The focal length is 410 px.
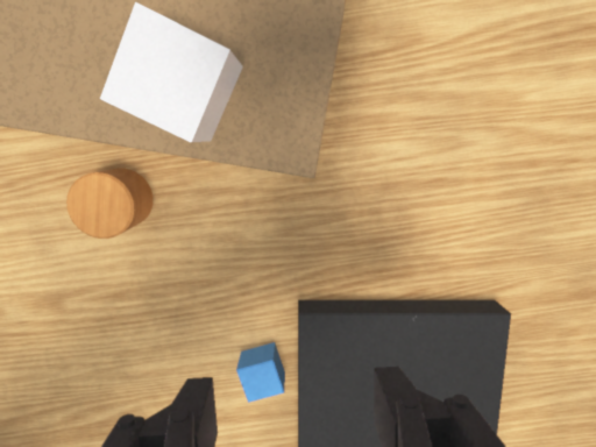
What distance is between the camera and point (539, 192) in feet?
0.796

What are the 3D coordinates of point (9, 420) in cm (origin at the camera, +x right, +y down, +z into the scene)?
(-19.2, 13.2, 27.4)

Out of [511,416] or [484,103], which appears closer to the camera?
[484,103]

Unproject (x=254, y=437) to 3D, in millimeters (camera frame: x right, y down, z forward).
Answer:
(-29, 144, 277)

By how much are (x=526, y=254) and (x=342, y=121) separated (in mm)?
138

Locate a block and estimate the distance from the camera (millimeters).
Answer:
[171, 76], 167 millimeters

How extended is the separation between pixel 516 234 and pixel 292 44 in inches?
6.71

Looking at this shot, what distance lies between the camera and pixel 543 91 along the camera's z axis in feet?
0.757

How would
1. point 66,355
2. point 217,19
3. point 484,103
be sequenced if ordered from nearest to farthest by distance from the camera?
point 217,19, point 484,103, point 66,355

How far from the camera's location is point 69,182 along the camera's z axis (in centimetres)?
24.1

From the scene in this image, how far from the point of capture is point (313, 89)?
0.207m

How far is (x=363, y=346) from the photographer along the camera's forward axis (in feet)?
0.785

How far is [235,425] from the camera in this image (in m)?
0.275

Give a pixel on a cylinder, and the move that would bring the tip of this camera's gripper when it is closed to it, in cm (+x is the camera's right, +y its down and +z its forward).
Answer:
[110, 201], offset (-9.6, -7.4, 6.7)

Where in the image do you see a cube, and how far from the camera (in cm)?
(261, 373), 24.2 cm

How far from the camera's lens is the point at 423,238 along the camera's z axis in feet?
0.815

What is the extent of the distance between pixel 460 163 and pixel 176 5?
0.174 meters

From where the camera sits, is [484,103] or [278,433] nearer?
[484,103]

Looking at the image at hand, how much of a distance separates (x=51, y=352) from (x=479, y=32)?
32.0 centimetres

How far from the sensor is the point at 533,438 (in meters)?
0.277

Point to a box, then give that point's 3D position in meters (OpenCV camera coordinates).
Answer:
(403, 338), at (0.061, 0.066, 0.238)
